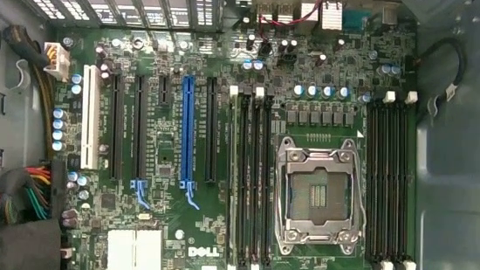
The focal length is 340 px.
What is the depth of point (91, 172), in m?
0.299
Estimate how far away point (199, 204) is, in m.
0.304
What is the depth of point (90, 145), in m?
0.285
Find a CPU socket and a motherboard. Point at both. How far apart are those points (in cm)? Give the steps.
CPU socket: at (318, 198), depth ≈ 30.7 cm
Motherboard: at (241, 161), depth ≈ 30.5 cm
Difference in the image plane ≈ 7.7 cm
Depth difference = 30.7 - 30.5 = 0.2 cm
Total distance = √(difference in the image plane² + depth difference²) = √(7.7² + 0.2²) = 7.7 cm
